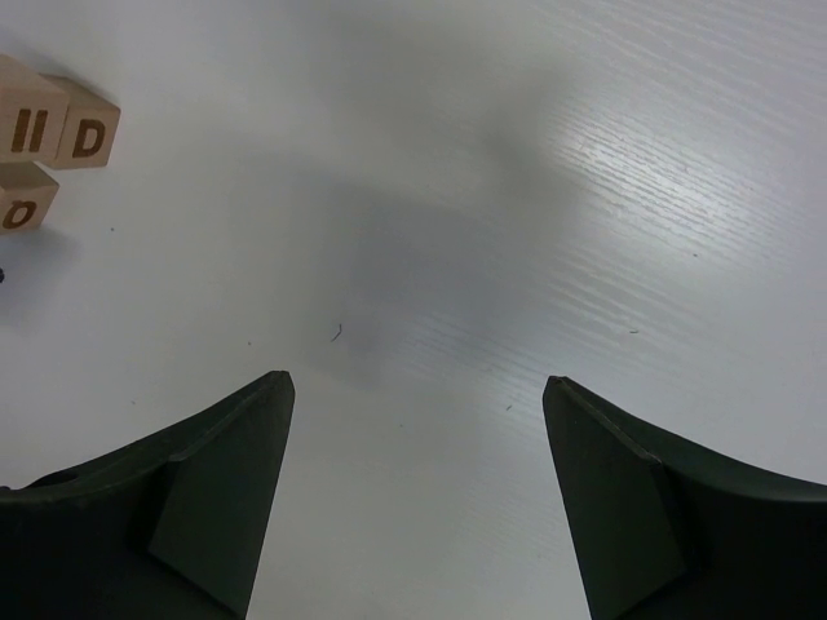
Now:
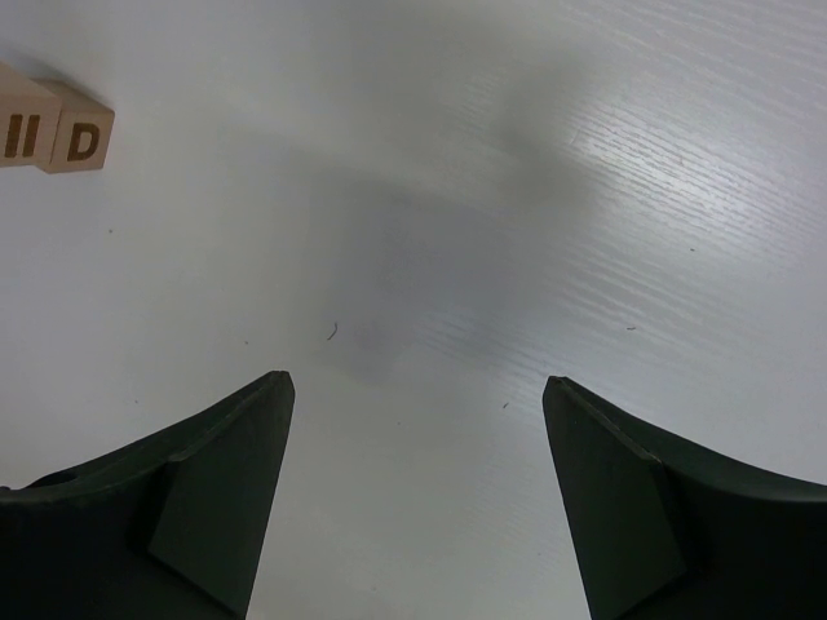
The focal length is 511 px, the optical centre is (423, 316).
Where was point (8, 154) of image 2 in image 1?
[15, 149]
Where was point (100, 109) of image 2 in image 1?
[106, 106]
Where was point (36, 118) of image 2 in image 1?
[44, 113]
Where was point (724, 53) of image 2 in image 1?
[729, 64]
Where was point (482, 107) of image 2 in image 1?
[491, 112]
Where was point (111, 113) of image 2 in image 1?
[117, 110]
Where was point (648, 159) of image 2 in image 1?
[653, 166]
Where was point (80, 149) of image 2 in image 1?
[86, 145]
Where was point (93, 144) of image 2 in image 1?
[98, 141]
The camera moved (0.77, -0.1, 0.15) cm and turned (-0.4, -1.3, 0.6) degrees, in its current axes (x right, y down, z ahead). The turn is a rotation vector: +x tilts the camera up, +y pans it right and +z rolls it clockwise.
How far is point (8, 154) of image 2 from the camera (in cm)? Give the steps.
Match in image 1: (15, 149)
Lens distortion: small
Without the rotation = (15, 149) rotated by (0.4, 1.3, -0.6) degrees = (31, 152)
Disparity in x = 31 - 8 = 23 px
Pixels from centre = 31 - 423 = -392 px
Depth = (focal length × move right - pixels from centre × move ahead) / disparity = (511 × 0.77 - (-392) × 0.15) / 23 = (393.47 - (-58.8)) / 23 = 452.27 / 23 = 19.7 cm
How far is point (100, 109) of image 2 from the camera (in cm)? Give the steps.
Match in image 1: (106, 106)
Lens distortion: small
Without the rotation = (106, 106) rotated by (0.4, 1.3, -0.6) degrees = (119, 108)
Disparity in x = 119 - 100 = 19 px
Pixels from centre = 119 - 423 = -304 px
Depth = (focal length × move right - pixels from centre × move ahead) / disparity = (511 × 0.77 - (-304) × 0.15) / 19 = (393.47 - (-45.6)) / 19 = 439.07 / 19 = 23.1 cm
